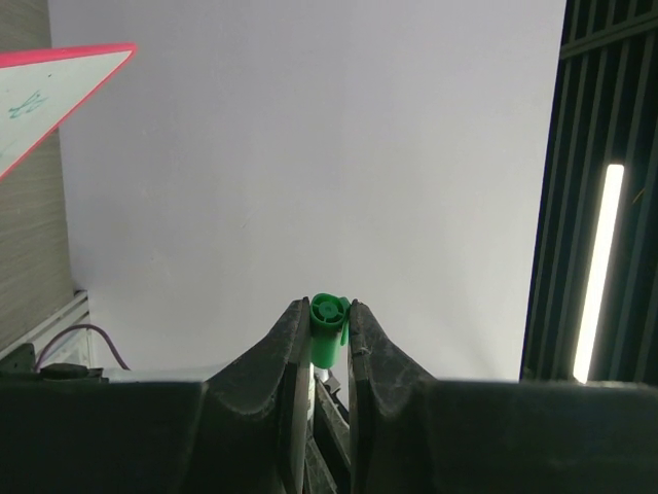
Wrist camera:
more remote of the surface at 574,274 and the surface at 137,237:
The surface at 574,274.
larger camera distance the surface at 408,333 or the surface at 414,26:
The surface at 408,333.
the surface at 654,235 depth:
2.119 meters.
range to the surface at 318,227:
0.859 meters.
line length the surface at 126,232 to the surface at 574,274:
2.598 meters.
